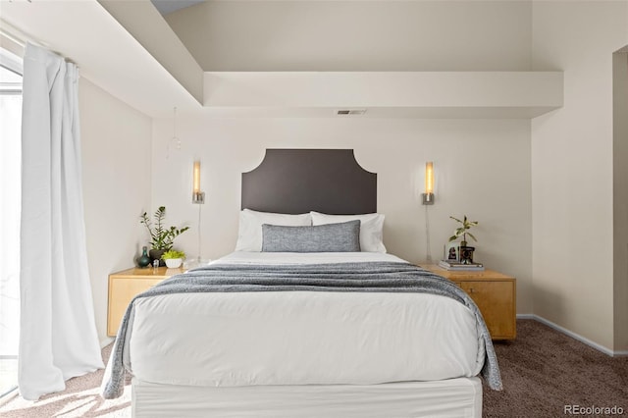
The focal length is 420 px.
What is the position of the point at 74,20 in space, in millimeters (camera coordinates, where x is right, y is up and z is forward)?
(-1250, 984, 2191)

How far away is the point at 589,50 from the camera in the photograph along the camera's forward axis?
137 inches

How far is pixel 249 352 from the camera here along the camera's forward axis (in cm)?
191

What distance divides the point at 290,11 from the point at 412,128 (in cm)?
173

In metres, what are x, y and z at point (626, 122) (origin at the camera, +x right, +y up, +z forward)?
(2.40, 0.67, 3.23)

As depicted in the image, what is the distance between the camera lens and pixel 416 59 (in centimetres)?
430

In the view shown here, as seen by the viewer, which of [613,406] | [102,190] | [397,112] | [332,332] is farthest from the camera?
[397,112]

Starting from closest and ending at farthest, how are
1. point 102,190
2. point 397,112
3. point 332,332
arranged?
point 332,332
point 102,190
point 397,112

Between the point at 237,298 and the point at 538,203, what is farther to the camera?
the point at 538,203

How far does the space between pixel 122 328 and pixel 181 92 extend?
2.09 meters

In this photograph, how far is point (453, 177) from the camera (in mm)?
4332

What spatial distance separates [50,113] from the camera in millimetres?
2621

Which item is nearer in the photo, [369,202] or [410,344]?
[410,344]

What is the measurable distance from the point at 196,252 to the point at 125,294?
1.00 metres

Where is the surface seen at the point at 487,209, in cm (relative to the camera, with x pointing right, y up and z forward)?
(178, -1, 432)

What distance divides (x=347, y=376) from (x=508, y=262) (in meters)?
3.05

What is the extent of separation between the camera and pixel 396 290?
2.12 m

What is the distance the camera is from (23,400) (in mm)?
2352

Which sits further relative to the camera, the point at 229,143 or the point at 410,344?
the point at 229,143

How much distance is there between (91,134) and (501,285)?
3.49 metres

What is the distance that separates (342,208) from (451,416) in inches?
101

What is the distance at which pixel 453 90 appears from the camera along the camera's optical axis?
3.85 metres

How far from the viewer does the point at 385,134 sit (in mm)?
4340
